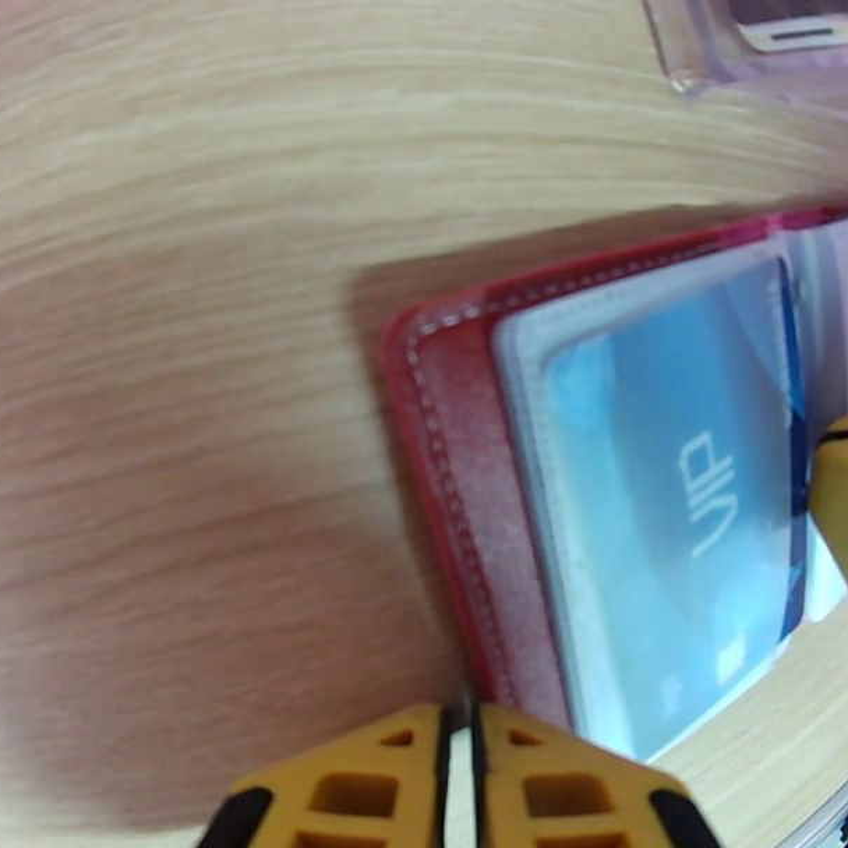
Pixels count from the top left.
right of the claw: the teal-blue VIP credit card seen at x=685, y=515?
yes
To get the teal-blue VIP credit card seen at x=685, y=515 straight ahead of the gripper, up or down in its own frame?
up
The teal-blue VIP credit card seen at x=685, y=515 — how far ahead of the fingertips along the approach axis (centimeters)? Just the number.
1.4
